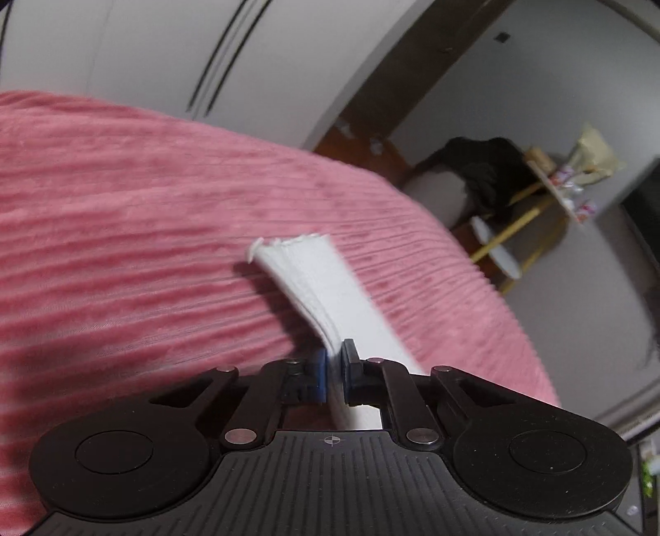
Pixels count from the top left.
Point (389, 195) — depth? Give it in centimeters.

34.0

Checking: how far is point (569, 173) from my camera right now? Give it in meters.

1.001

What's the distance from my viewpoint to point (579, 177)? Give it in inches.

40.4

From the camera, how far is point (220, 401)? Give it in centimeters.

7.7

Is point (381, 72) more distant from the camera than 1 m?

Yes

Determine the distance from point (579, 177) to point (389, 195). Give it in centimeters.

132.8

